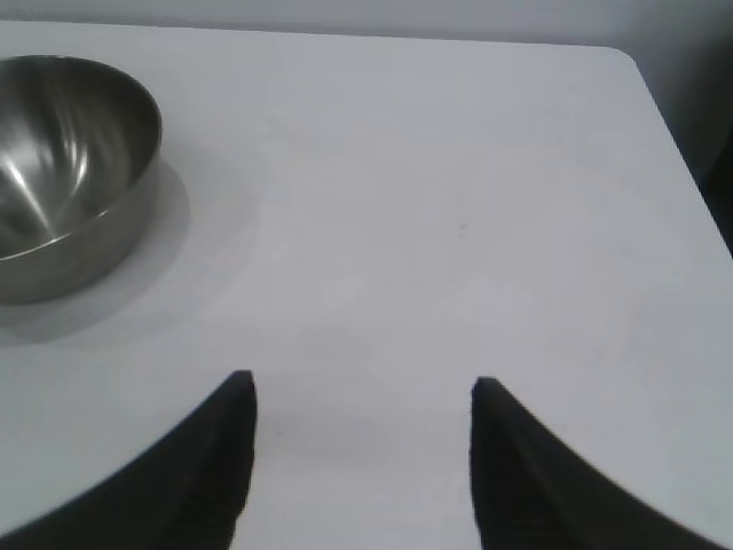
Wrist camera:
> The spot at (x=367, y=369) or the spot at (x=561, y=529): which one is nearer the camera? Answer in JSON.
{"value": "spot at (x=561, y=529)"}
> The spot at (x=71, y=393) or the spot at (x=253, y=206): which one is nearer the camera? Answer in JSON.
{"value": "spot at (x=71, y=393)"}
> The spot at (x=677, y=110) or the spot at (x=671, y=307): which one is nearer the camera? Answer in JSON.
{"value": "spot at (x=671, y=307)"}
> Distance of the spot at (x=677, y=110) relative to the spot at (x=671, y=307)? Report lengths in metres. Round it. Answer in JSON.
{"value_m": 0.43}
